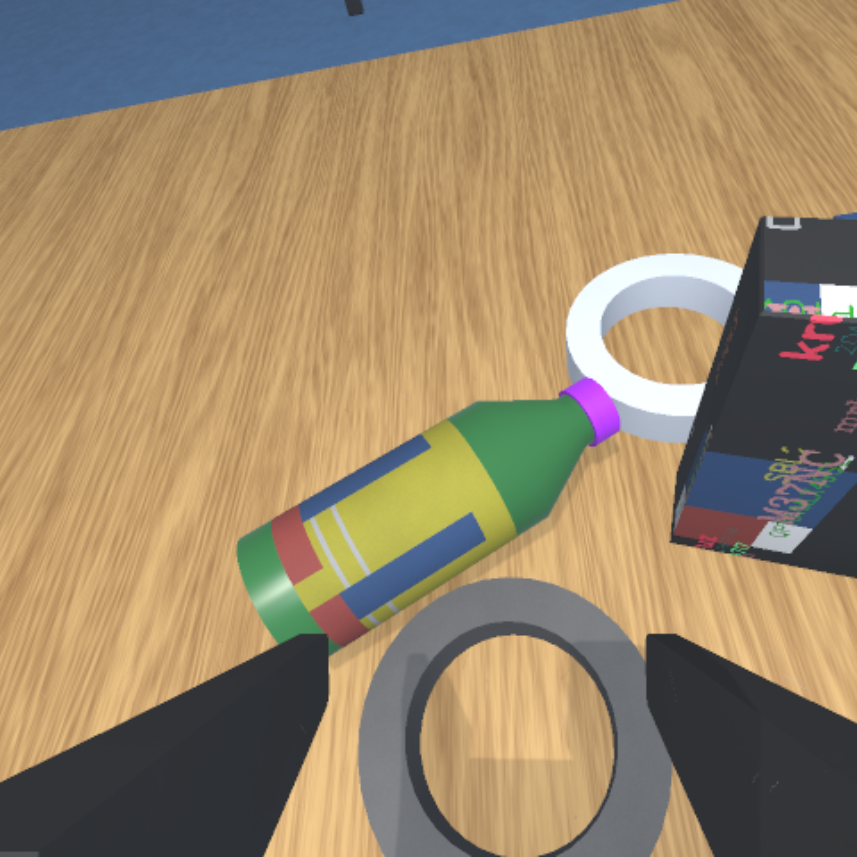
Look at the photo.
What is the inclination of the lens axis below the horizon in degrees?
54
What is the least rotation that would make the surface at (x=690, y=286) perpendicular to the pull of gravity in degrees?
89
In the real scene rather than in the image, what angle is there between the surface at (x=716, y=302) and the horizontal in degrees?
90
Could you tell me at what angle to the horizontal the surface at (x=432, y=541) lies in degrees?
51
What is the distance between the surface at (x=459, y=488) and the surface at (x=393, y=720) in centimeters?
8.9
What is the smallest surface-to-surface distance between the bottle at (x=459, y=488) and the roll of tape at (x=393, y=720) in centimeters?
0.4
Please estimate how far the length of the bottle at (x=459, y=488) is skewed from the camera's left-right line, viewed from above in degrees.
28
